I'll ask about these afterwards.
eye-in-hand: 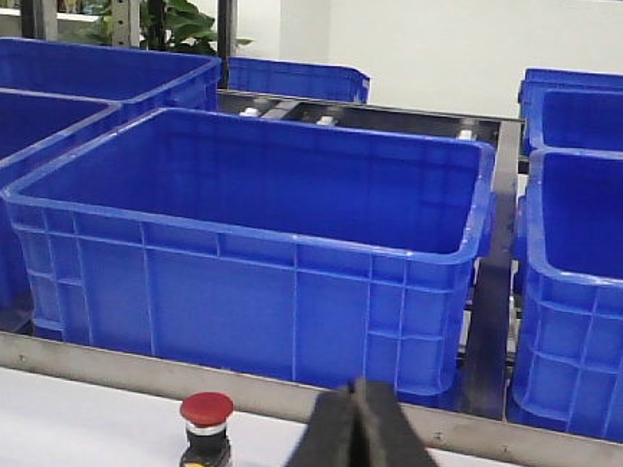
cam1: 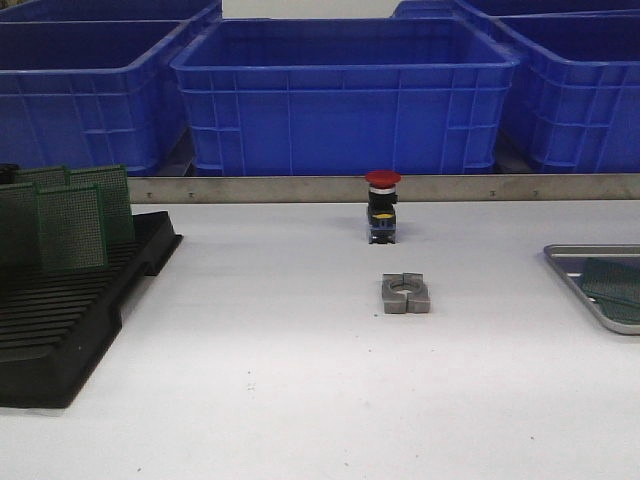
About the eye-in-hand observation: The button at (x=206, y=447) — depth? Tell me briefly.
52 cm, roughly.
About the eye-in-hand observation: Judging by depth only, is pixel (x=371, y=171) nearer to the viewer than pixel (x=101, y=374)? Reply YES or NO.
NO.
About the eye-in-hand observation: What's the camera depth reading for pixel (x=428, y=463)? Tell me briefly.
9 cm from the camera.
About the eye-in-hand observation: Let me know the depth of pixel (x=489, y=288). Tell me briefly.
80 cm or so.
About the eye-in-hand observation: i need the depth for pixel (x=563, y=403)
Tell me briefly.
Maybe 58 cm.
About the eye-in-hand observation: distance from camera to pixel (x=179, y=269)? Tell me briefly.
Pixel (x=179, y=269) sits about 63 cm away.
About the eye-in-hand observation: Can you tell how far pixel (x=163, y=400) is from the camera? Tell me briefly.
The depth is 67 cm.
